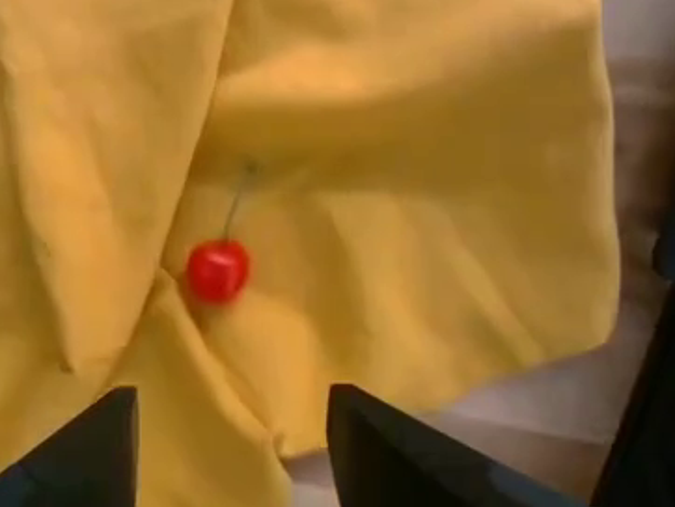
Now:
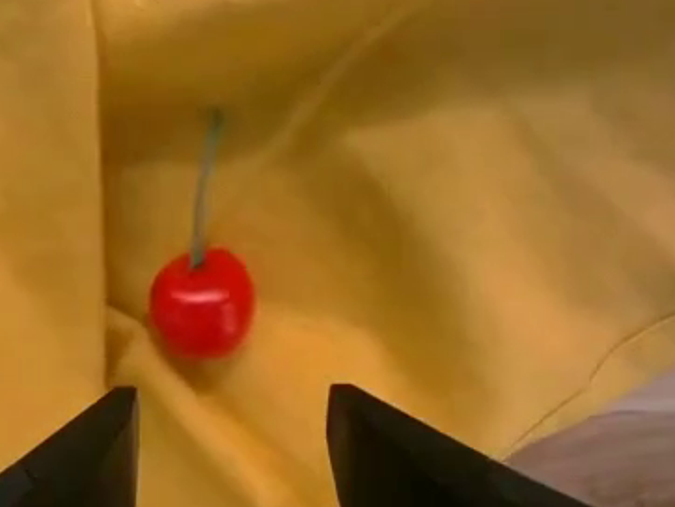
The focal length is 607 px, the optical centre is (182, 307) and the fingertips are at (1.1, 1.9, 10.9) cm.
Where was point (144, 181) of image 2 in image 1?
[199, 196]
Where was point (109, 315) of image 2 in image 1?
[158, 269]
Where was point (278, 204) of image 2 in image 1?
[273, 226]
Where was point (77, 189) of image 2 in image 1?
[171, 181]
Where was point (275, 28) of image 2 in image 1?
[299, 127]
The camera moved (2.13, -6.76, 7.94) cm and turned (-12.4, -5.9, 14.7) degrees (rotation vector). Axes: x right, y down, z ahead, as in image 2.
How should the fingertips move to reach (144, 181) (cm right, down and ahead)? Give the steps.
Same point in image 1: (199, 196)
Lens distortion: small
Without the rotation = (199, 196) rotated by (12.4, 5.9, -14.7) degrees = (216, 43)
Disparity in y = 43 - 181 = -138 px
Pixels from centre = 43 - 307 = -264 px
Depth = (focal length * move down - pixels from centre * move ahead) / disparity = (607 * (-6.76) - (-264) * 7.94) / (-138) = (-4103.32 - (-2096.16)) / (-138) = -2007.16 / (-138) = 14.5 cm
Right of the camera = (x - centre x) * depth / focal length = (144 - 182) * 14.5 / 607 = -0.9 cm
Down from the camera = (y - centre y) * depth / focal length = (181 - 307) * 14.5 / 607 = -3.0 cm
From the fingertips = (right, down, depth) - fingertips = (-0.9, -3.0, 14.5) - (1.1, 1.9, 10.9) = (-2.0, -4.9, 3.6) cm
If I closed now, would that point be between the fingertips? no
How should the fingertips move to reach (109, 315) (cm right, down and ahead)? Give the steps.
Same point in image 1: (158, 269)
Lens distortion: small
Without the rotation = (158, 269) rotated by (12.4, 5.9, -14.7) degrees = (194, 134)
Disparity in y = 134 - 315 = -181 px
Pixels from centre = 134 - 307 = -173 px
Depth = (focal length * move down - pixels from centre * move ahead) / disparity = (607 * (-6.76) - (-173) * 7.94) / (-181) = (-4103.32 - (-1373.62)) / (-181) = -2729.7 / (-181) = 15.1 cm
Right of the camera = (x - centre x) * depth / focal length = (109 - 182) * 15.1 / 607 = -1.8 cm
Down from the camera = (y - centre y) * depth / focal length = (315 - 307) * 15.1 / 607 = 0.2 cm
From the fingertips = (right, down, depth) - fingertips = (-1.8, 0.2, 15.1) - (1.1, 1.9, 10.9) = (-2.9, -1.7, 4.2) cm
If I closed now, would that point be between the fingertips? no
